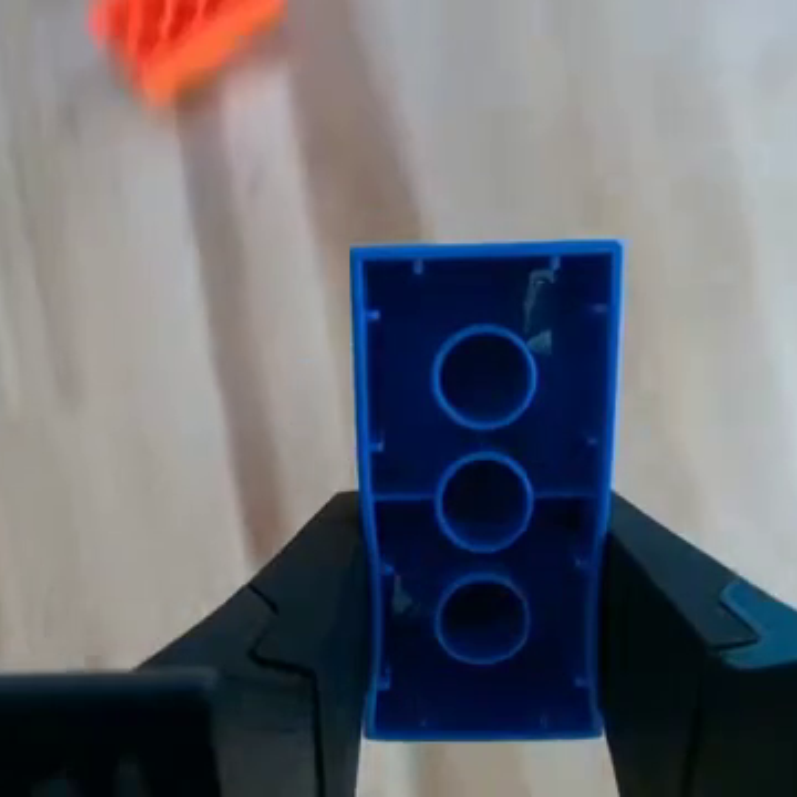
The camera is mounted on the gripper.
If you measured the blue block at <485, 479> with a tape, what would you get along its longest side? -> 0.061 meters
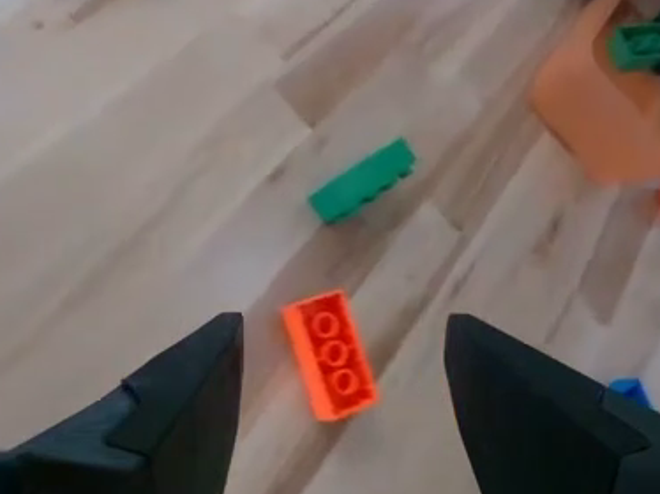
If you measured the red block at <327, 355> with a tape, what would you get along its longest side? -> 0.068 meters
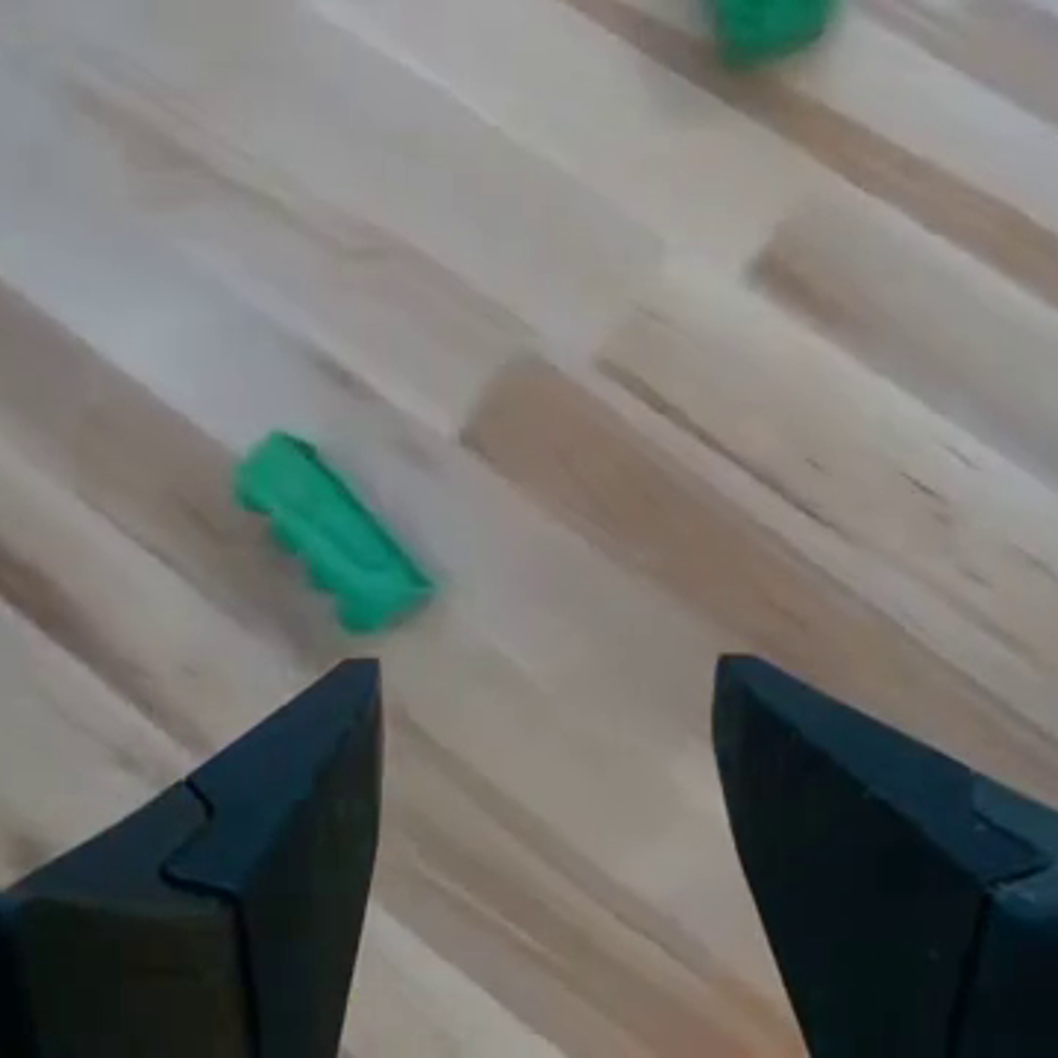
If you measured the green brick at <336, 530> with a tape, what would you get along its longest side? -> 0.070 meters
